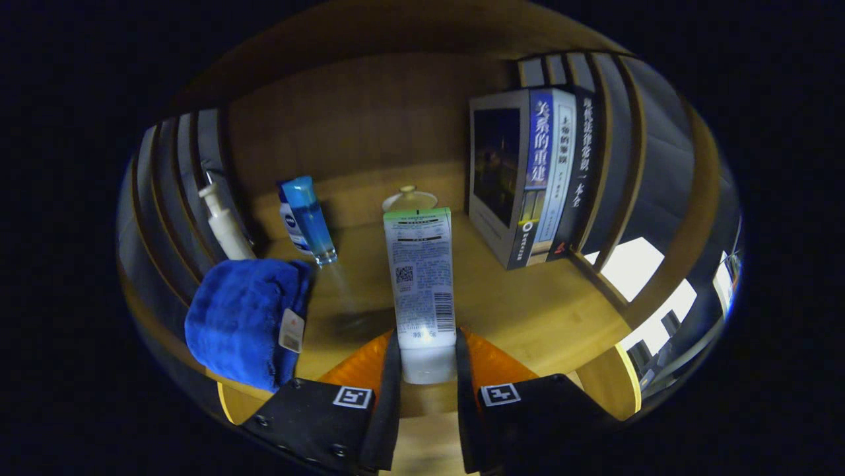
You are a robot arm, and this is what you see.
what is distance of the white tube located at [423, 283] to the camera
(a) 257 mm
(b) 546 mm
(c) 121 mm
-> (c) 121 mm
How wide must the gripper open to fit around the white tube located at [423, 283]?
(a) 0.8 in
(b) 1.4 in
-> (b) 1.4 in
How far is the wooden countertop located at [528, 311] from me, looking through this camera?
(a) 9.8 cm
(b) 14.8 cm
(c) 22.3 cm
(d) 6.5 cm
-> (c) 22.3 cm
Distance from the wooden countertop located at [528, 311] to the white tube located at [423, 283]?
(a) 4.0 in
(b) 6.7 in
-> (b) 6.7 in
